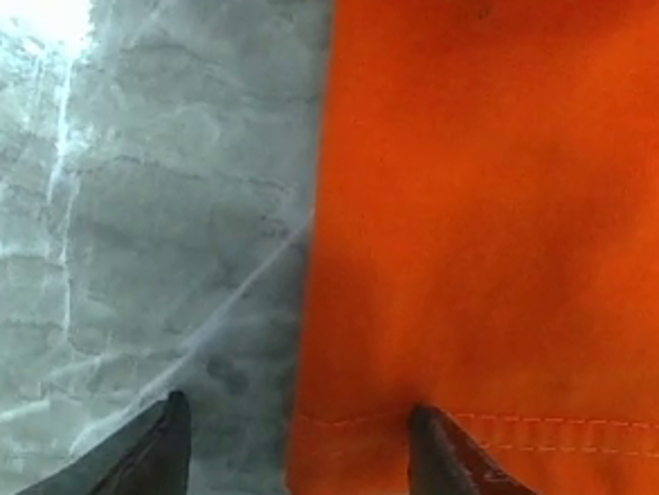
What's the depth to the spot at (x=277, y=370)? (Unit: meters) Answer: 0.146 m
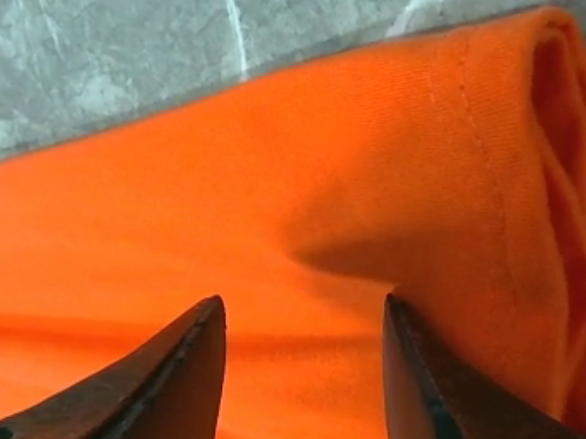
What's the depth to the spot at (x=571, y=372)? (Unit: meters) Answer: 0.117 m
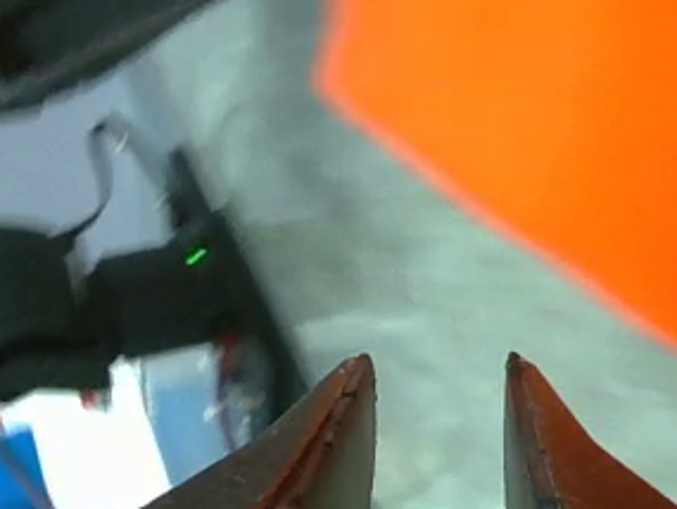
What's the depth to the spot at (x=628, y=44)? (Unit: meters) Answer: 0.163 m
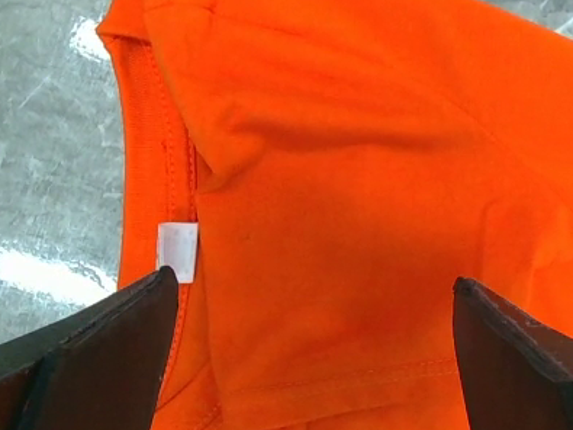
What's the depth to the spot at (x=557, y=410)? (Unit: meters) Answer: 0.076 m
